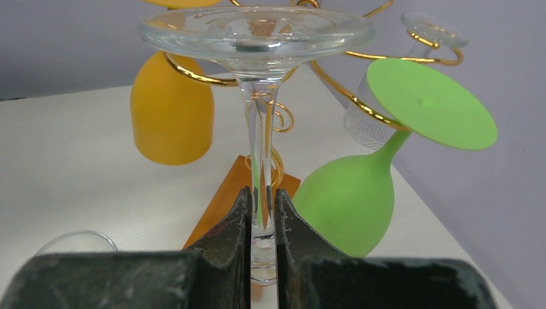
Operator: Compute the depth of the spot at (139, 9) in camera coordinates. [millimeters] Leave out the unit.
Robot: 577
Operator: need distance the spot at (57, 75) to the spot at (141, 144)
[millimeters] Leave out the unit.
Robot: 474
Operator: What's the distance to the spot at (224, 90) from the camera position? [millimeters] Leave out the unit.
Robot: 663
Operator: Which sits further from the lens, the spot at (524, 170) or the spot at (141, 144)?
Robot: spot at (524, 170)
Operator: How far is the spot at (524, 170) away from the spot at (139, 9)? [millimeters] Leave out the unit.
Robot: 721
Operator: So how far away from us is the spot at (57, 75) in this picture? [millimeters] Leave out the unit.
Robot: 598
Operator: Between the spot at (509, 113) and the spot at (100, 117), which is further from where the shot was taken?
Robot: spot at (100, 117)
